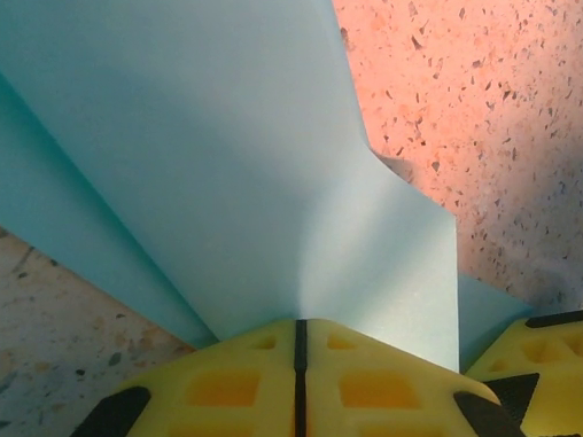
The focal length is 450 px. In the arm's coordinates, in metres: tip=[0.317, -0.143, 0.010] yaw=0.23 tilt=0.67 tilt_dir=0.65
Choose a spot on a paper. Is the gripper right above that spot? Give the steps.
Paper: pixel (215, 109)
Going straight down, the gripper lands at: (294, 336)
Offset right in the image ≈ -0.017 m
Offset up in the image ≈ 0.049 m
Image right, in the arm's axes = (cos(yaw), sin(yaw)) = (cos(0.23), sin(0.23)) = (0.974, 0.228)
Image up, in the arm's axes = (-sin(yaw), cos(yaw)) = (-0.228, 0.974)
Move = offset right · image right + offset up · image up = -0.017 · (0.974, 0.228) + 0.049 · (-0.228, 0.974) = (-0.028, 0.044) m
Goal = tip + move = (0.317, -0.143) + (-0.028, 0.044) = (0.289, -0.099) m
Length of the move = √((-0.028)² + 0.044²) = 0.052 m
Lined up (within 0.02 m)? 0.052 ≥ 0.02, so no
